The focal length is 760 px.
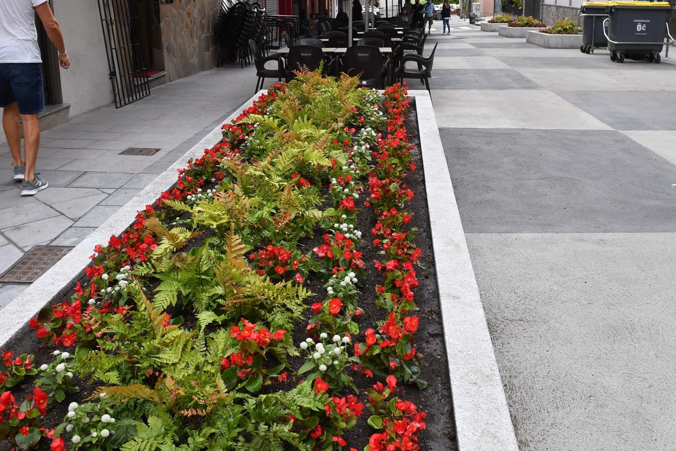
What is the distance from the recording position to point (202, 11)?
14.9m

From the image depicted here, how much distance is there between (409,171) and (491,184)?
1119mm

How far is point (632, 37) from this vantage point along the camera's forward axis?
17.6 metres

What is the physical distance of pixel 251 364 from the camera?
2715mm

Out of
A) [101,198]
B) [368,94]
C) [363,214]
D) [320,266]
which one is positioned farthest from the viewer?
[368,94]

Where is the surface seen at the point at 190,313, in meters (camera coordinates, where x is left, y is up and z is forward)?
(0.63, -0.38, 3.36)

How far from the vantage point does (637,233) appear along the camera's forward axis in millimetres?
5109

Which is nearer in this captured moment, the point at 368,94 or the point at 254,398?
the point at 254,398

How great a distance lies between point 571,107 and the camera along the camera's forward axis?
35.2 feet

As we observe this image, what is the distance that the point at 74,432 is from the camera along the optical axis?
2465mm

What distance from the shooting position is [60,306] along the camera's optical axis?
312 centimetres

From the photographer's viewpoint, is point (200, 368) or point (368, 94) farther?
point (368, 94)

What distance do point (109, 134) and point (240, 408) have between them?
653cm

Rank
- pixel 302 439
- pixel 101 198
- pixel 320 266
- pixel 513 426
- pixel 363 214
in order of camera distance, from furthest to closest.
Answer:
pixel 101 198
pixel 363 214
pixel 320 266
pixel 513 426
pixel 302 439

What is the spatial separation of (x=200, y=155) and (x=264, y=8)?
1372 cm

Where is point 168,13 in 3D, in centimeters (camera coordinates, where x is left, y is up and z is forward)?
(286, 358, 1277)

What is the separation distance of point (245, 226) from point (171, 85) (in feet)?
30.7

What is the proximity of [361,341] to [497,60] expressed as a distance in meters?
16.7

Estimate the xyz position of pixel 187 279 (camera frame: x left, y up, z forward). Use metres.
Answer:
(0.65, -0.23, 3.35)

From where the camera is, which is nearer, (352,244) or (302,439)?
(302,439)

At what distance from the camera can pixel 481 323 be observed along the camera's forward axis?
312cm

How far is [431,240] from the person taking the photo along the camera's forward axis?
4.19m

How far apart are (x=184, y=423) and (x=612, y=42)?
17.6 meters
